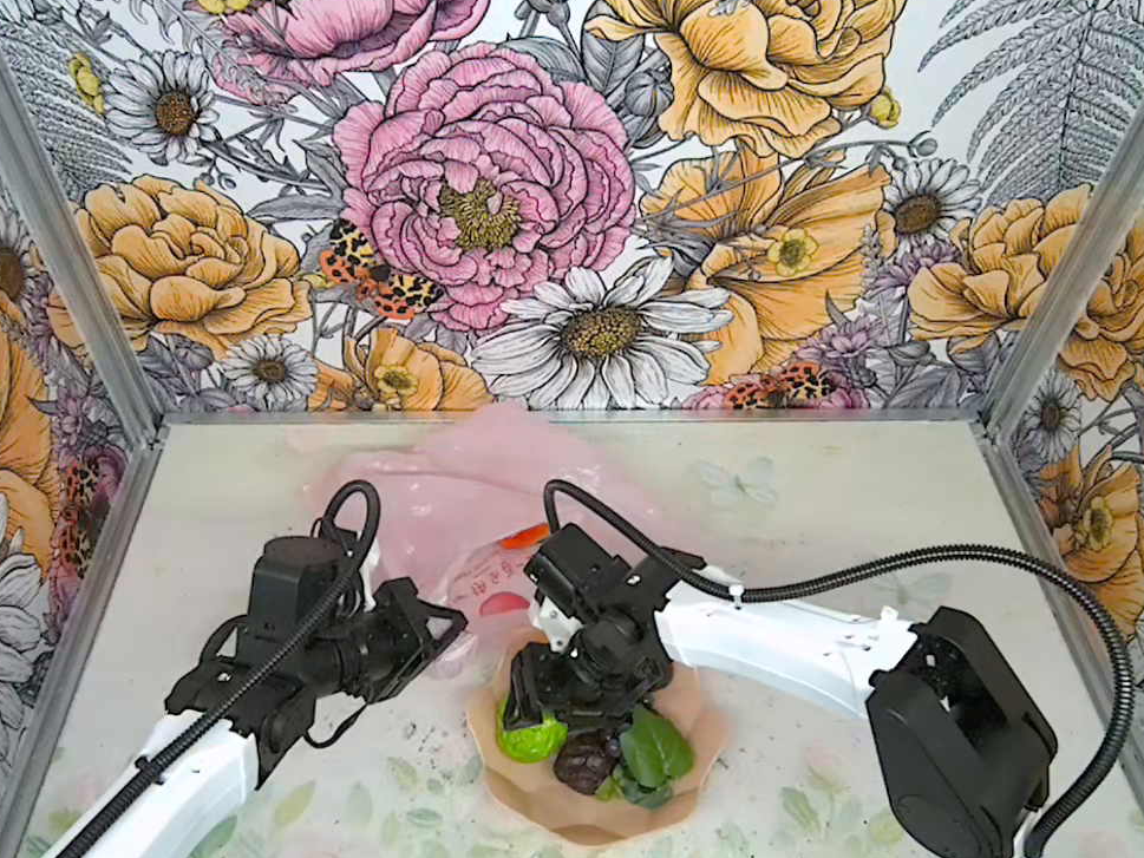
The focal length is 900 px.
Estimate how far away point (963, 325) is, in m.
1.188
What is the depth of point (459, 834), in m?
0.874
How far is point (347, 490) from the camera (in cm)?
73.0
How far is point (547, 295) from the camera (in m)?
1.139
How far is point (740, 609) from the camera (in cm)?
61.6
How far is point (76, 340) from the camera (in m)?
1.114
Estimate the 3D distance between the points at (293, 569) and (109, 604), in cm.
54.6
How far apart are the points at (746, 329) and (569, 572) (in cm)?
57.2
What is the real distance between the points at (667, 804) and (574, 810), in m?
0.090
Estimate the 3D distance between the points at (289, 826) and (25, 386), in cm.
56.9
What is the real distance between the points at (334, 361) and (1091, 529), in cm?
98.9
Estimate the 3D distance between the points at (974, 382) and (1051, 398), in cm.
10.8
